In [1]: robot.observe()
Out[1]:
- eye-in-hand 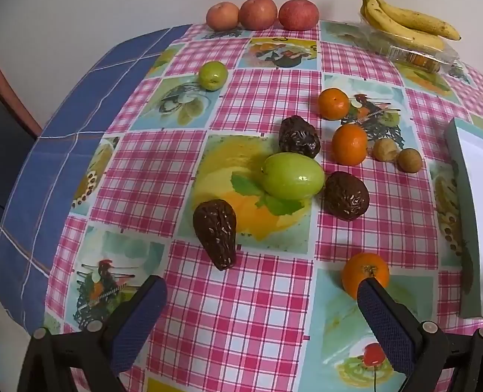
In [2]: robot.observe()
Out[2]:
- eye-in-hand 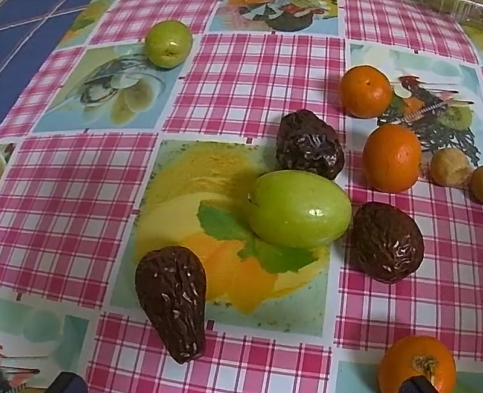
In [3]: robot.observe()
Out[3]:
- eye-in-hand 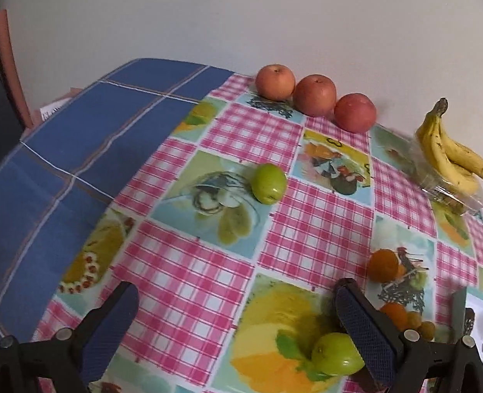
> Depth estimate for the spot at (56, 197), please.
Its depth is about 23.8 centimetres.
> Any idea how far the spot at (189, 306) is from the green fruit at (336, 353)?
Approximately 13.3 centimetres.
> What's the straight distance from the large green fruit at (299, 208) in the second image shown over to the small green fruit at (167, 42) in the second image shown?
I get 18.1 centimetres.
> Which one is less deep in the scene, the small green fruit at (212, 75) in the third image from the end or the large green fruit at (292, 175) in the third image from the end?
The large green fruit sits closer.
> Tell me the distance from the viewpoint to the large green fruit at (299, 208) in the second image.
17.4 centimetres or so.
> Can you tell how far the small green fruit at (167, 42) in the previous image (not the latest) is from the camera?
Looks like 27.1 centimetres.
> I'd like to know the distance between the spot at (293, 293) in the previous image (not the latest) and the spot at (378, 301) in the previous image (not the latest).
Best guess: 4.5 centimetres.
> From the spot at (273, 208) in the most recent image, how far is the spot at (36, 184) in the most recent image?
About 33.1 centimetres.
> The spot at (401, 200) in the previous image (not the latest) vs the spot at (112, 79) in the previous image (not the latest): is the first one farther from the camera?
no
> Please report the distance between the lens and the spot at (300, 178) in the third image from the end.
The camera is 17.2 centimetres from the spot at (300, 178) in the third image from the end.
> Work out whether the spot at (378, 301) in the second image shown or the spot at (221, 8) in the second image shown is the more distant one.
The spot at (221, 8) in the second image shown is further away.
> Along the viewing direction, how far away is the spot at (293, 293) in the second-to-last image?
Depth: 18.4 centimetres.
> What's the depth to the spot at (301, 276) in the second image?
The spot at (301, 276) in the second image sits about 18.9 centimetres away.
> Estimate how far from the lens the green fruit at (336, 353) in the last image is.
Its depth is about 14.9 centimetres.
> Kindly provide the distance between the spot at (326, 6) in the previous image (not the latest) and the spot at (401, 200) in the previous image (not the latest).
23.0 centimetres or so.
